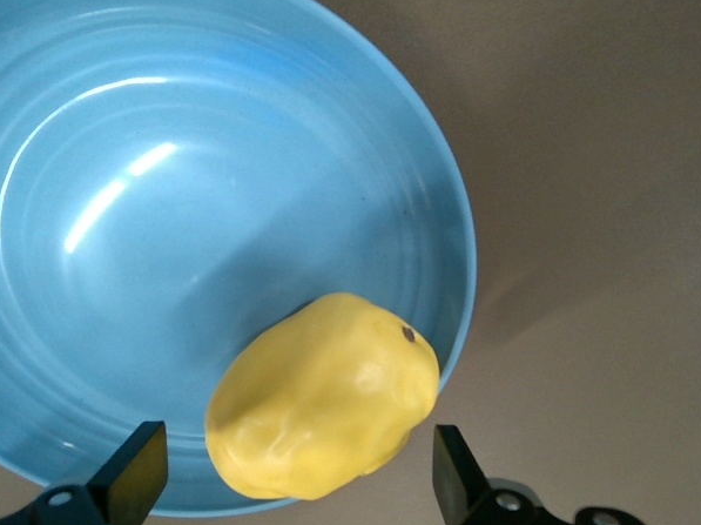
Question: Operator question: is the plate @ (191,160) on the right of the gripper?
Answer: Nope

